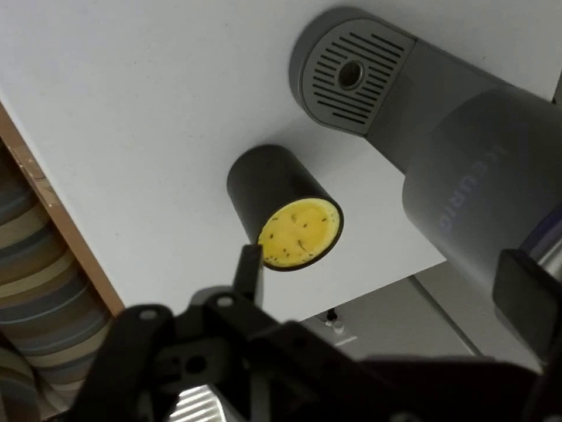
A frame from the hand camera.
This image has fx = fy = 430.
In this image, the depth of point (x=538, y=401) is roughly 71 mm.
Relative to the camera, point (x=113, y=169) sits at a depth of 409 mm.
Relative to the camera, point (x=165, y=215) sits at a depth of 461 mm.
